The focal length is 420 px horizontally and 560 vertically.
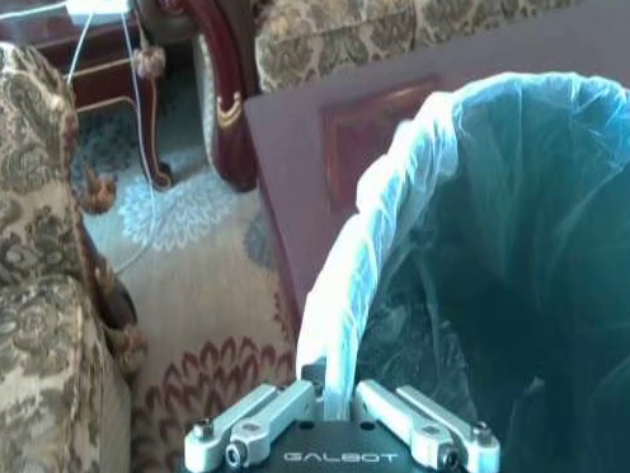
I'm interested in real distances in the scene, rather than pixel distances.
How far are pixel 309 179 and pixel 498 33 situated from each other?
0.578 metres

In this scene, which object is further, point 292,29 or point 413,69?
point 292,29

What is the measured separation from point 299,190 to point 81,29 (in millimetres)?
894

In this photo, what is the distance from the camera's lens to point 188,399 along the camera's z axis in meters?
1.062

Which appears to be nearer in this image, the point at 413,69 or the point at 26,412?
the point at 26,412

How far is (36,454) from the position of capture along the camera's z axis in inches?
21.51

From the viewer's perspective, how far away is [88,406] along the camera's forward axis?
0.639 m

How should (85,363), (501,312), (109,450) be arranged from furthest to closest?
(109,450)
(85,363)
(501,312)

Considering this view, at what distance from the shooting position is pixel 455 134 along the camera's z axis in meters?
0.212

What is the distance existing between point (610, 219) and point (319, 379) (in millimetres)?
185

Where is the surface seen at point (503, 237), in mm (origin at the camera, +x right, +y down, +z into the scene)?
(115, 0, 251)

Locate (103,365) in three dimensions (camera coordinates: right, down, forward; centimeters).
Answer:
(-38.6, 17.6, 74.0)

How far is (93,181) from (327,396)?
0.984 meters

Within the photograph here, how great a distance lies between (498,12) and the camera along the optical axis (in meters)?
1.355

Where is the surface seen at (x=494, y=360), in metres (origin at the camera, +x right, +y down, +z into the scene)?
(0.123, 0.064, 0.283)

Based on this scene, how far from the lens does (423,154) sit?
0.660 feet

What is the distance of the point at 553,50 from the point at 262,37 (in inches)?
30.46

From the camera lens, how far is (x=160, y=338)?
116.1 cm

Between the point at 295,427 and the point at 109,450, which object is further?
the point at 109,450

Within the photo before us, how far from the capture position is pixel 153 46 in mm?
1189

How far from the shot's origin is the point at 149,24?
3.737 ft

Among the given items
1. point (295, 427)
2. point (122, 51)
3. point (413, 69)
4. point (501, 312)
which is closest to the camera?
point (295, 427)

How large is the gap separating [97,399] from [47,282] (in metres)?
0.188
